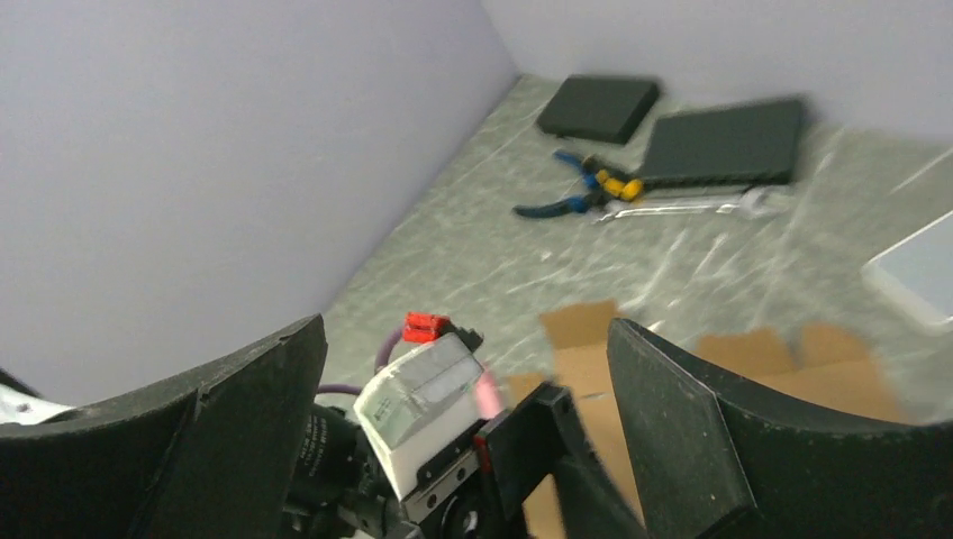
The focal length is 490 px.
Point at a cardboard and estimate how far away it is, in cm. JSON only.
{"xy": [825, 373], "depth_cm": 38.9}
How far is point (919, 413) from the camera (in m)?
0.34
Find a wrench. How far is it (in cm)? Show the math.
Position in the image: (759, 202)
Opposite edges: (594, 218), (792, 199)
Size in pixels = √((792 - 594)² + (218 - 199)²) = 199 px
True size ≈ 21.1 cm
Depth = focal length × true size / size in pixels = 490 × 21.1 / 199 = 52.0 cm
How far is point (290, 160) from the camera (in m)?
0.74
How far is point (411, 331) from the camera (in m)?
0.24
